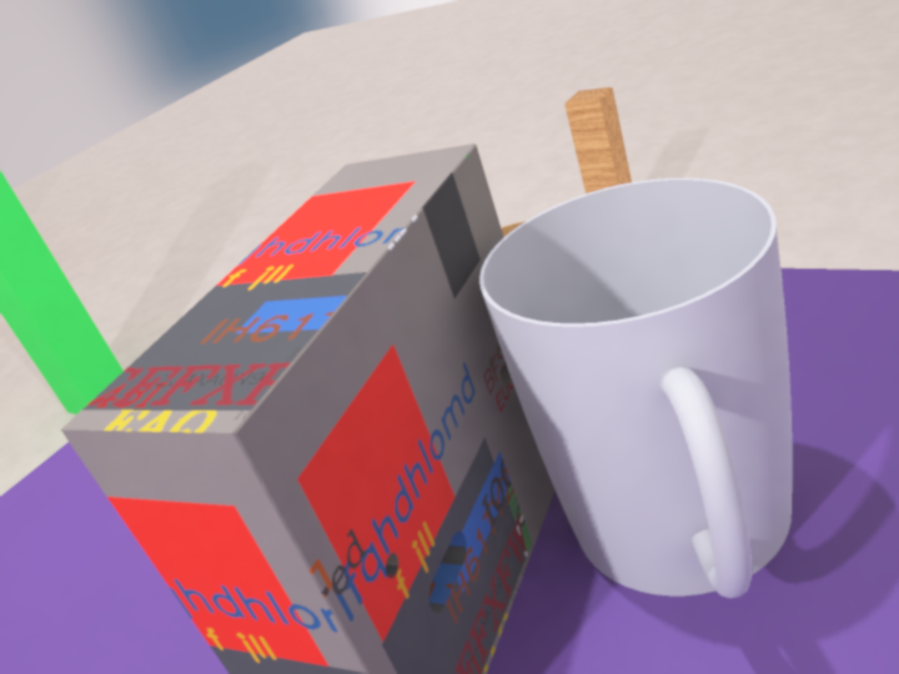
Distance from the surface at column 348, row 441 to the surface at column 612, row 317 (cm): 14.5 centimeters
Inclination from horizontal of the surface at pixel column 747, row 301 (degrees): 90 deg
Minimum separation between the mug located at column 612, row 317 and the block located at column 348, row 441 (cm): 0.7 centimeters
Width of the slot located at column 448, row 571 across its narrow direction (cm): 1.2 centimeters
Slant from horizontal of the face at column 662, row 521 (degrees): 86 deg
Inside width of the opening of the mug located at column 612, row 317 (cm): 9.0 centimeters
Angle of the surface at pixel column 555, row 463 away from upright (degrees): 4 deg
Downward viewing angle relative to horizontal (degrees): 30 deg
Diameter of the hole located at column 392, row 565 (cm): 0.7 centimeters
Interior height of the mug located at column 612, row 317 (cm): 11.6 centimeters
